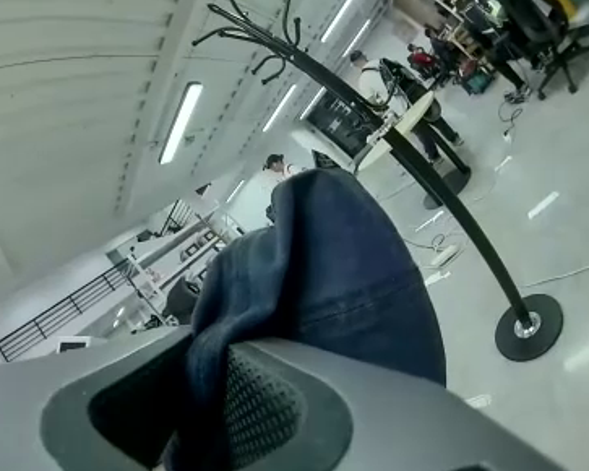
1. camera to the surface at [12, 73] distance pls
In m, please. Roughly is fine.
0.7 m
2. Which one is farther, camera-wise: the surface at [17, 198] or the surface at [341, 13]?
the surface at [341, 13]
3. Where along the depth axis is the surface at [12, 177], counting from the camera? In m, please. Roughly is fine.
1.1 m
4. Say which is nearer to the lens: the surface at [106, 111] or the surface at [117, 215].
the surface at [106, 111]
